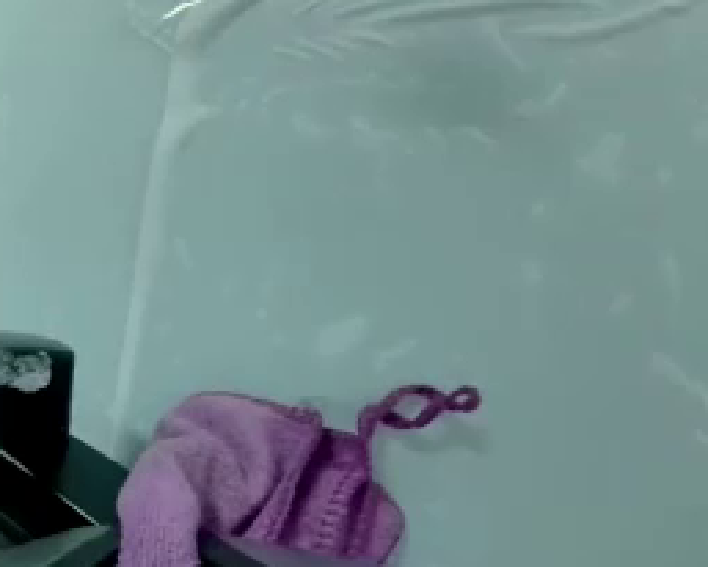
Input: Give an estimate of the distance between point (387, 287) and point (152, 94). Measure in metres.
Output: 0.110m or so.
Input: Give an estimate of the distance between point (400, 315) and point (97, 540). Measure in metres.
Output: 0.105m or so.
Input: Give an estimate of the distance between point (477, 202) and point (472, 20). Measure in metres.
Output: 0.058m or so.
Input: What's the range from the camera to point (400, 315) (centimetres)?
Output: It's roughly 13.1cm from the lens.
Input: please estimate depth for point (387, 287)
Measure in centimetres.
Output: 13.2cm or so.
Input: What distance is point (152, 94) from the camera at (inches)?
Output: Close to 5.5in.
